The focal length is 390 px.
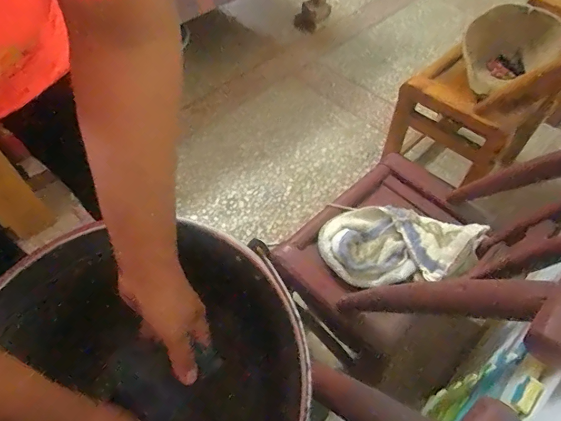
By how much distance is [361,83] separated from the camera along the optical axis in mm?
1422

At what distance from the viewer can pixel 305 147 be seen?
4.143 feet

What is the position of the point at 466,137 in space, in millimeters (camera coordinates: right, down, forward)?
(430, -172, 922)

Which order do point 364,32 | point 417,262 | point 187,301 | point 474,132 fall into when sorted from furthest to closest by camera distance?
point 364,32 → point 474,132 → point 417,262 → point 187,301

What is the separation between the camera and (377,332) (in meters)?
0.627

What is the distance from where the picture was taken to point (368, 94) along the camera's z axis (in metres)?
1.362

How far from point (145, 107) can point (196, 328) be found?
225 mm

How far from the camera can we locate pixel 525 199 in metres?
0.646

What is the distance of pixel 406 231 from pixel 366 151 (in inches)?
22.82

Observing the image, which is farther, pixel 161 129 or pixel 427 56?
pixel 427 56

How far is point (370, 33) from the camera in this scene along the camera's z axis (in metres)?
1.519

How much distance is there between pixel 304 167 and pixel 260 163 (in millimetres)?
136

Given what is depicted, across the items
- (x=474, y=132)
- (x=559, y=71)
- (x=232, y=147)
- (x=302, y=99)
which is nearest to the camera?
(x=559, y=71)

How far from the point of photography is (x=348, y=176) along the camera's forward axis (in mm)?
1208

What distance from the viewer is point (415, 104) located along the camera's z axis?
958 millimetres

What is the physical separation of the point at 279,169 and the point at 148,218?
861mm

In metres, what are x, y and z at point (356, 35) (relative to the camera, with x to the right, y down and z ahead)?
(0.301, -0.699, 1.548)

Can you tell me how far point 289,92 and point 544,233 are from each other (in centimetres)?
100.9

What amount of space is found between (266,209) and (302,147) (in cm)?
25.6

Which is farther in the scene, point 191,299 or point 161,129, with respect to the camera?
point 191,299

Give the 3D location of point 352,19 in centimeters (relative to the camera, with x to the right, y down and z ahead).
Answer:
(28.8, -77.8, 157.7)

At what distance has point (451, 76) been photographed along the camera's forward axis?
35.95 inches
